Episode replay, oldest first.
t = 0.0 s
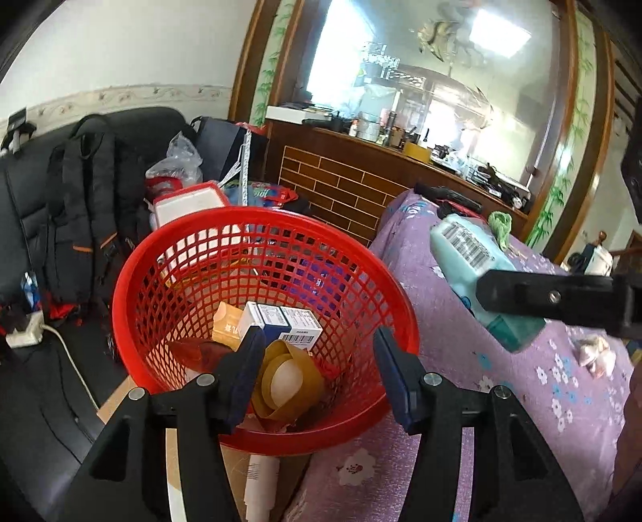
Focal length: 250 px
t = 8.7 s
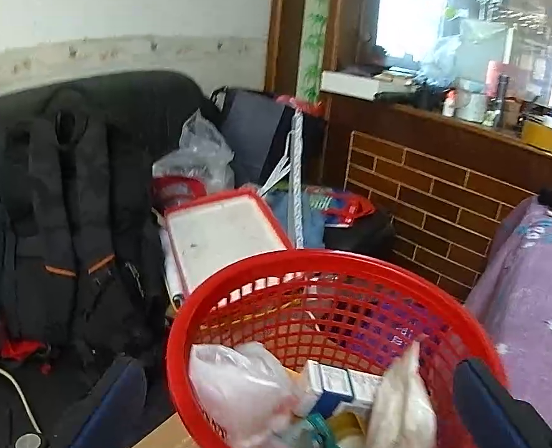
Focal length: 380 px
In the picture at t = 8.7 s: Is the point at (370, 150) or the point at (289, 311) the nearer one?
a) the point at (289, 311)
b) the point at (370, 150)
a) the point at (289, 311)

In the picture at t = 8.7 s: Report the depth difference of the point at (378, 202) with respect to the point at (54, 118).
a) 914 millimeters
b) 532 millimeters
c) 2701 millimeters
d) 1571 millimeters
b) 532 millimeters

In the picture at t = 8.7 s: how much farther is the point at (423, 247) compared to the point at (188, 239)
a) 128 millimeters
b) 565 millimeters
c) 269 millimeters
c) 269 millimeters

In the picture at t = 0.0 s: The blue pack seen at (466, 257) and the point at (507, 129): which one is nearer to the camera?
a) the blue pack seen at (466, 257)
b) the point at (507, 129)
a) the blue pack seen at (466, 257)

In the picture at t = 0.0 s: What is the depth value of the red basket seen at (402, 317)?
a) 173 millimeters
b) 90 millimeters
a) 173 millimeters

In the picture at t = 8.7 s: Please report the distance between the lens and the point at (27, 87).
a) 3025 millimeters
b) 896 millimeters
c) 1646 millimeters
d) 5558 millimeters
b) 896 millimeters

